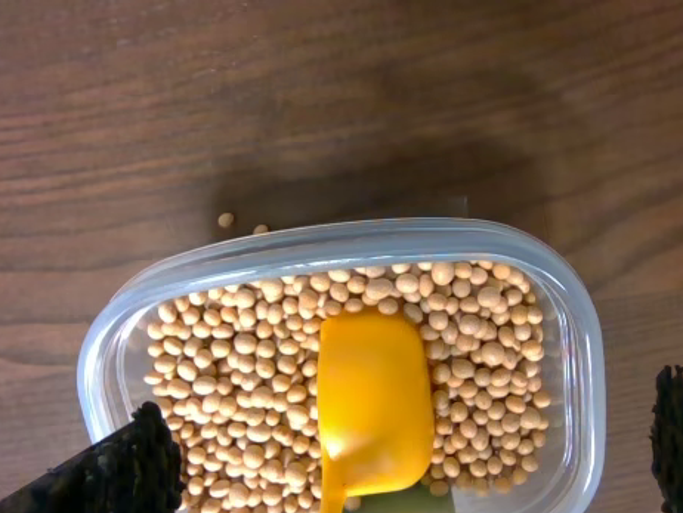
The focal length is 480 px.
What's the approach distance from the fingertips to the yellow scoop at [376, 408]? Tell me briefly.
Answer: Around 0.047 m to go.
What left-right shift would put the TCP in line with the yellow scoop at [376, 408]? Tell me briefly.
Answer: 0.006 m to the left, approximately.
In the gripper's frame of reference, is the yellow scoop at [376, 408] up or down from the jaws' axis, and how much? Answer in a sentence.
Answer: The gripper should go 0.033 m down.
